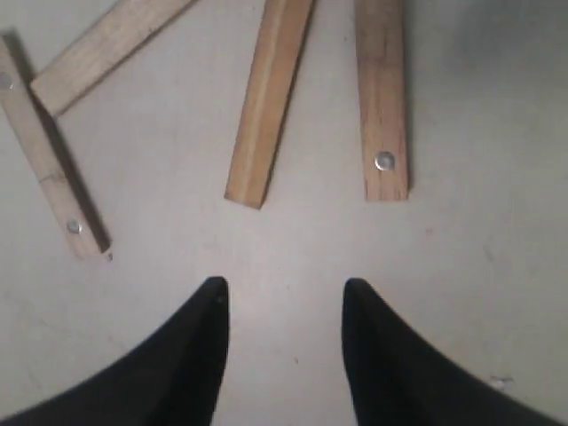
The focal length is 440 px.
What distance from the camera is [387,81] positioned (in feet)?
0.565

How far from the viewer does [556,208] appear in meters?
0.178

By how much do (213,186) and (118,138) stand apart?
5.3cm

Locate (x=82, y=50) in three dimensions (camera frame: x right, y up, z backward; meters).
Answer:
(-0.088, 0.063, -0.195)

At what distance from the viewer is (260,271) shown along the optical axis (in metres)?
0.221

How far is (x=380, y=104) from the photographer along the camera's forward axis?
0.574 ft

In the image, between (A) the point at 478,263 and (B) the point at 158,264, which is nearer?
(A) the point at 478,263

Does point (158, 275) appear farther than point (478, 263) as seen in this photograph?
Yes

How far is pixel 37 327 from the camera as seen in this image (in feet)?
0.899

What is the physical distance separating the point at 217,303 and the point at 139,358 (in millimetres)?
27

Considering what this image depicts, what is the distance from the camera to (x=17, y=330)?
0.279 m

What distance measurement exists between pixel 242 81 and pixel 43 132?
10.4 centimetres

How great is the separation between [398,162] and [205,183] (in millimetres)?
91

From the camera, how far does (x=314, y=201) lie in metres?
0.202

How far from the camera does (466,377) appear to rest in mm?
73

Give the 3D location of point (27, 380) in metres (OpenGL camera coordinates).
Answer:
(-0.169, -0.124, -0.293)

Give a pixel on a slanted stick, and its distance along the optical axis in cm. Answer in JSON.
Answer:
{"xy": [107, 45], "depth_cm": 19.3}

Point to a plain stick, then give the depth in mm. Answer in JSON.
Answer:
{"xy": [271, 98], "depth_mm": 187}

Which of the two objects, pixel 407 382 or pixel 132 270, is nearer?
pixel 407 382

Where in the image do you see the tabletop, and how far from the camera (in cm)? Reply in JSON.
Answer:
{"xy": [479, 223], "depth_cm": 18.7}
